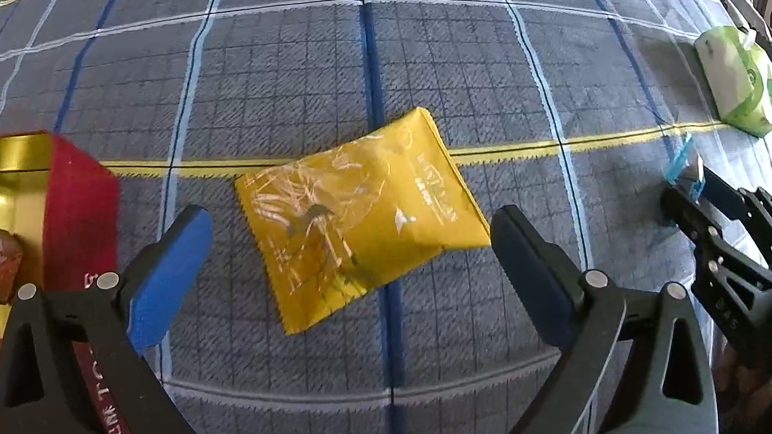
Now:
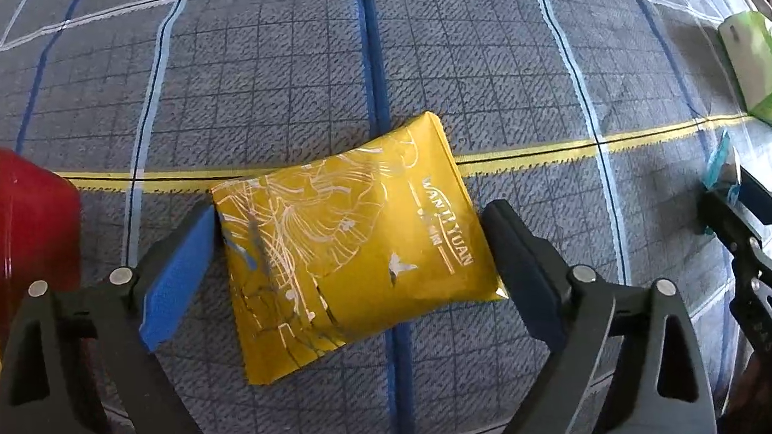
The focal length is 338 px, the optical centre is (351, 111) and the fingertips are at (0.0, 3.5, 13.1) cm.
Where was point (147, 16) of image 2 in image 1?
[179, 30]
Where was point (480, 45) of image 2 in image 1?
[460, 62]
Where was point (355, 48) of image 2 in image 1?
[357, 64]
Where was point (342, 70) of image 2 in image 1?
[347, 81]
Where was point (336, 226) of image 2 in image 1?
[353, 192]
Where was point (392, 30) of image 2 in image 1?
[388, 49]
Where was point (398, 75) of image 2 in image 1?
[392, 86]
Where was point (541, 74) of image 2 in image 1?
[511, 86]
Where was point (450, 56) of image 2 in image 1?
[434, 71]
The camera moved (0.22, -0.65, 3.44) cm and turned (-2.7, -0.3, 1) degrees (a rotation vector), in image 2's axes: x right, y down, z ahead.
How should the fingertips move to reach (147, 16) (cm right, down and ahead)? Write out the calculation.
Same point in image 1: (179, 30)
Lens distortion: too large to triangulate
Depth: about 16.1 cm
Right of the camera: about -11.6 cm
Down from the camera: about -5.4 cm
From the fingertips = (right, down, depth) - fingertips = (-11.6, -5.4, 16.1) - (0.0, 3.5, 13.1) = (-11.6, -8.9, 3.0) cm
Is that point where the fingertips would close? no
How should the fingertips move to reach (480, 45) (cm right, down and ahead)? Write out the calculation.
Same point in image 1: (460, 62)
Lens distortion: too large to triangulate
Depth: about 14.8 cm
Right of the camera: about 6.0 cm
Down from the camera: about -3.1 cm
From the fingertips = (right, down, depth) - fingertips = (6.0, -3.1, 14.8) - (0.0, 3.5, 13.1) = (6.0, -6.6, 1.7) cm
Is that point where the fingertips would close? no
